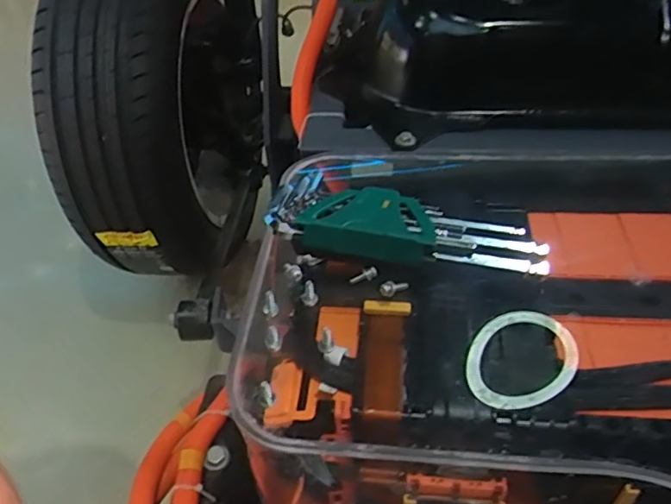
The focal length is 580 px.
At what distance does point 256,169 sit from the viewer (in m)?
1.126

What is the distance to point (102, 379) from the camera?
1.113m

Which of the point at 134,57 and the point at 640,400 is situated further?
the point at 134,57

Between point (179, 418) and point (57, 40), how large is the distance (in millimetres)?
536

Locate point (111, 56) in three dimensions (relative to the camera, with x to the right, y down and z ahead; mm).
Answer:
(-299, -261, 777)

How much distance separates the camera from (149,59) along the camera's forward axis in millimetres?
773

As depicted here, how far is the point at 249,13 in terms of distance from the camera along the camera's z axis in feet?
3.061

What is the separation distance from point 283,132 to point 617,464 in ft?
2.027

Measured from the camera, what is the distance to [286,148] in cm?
77.8

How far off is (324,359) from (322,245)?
0.217 ft

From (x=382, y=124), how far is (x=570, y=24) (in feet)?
0.661

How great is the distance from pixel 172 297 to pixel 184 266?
0.896ft

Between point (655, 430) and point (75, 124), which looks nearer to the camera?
point (655, 430)

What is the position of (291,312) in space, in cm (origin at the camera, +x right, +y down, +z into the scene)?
(-2.8, 3.8, 36.1)

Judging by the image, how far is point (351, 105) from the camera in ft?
2.041

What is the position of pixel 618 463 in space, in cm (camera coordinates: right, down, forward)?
(12.5, 9.3, 25.7)

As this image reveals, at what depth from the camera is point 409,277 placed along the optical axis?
335 mm

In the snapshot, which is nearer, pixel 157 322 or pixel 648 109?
pixel 648 109

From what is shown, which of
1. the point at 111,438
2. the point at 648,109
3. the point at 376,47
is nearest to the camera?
the point at 648,109

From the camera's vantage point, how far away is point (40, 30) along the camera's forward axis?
787 mm

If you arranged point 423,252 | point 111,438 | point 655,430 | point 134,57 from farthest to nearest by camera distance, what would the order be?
point 111,438 → point 134,57 → point 423,252 → point 655,430

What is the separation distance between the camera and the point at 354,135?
59.0 centimetres

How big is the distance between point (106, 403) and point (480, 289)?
0.921 m
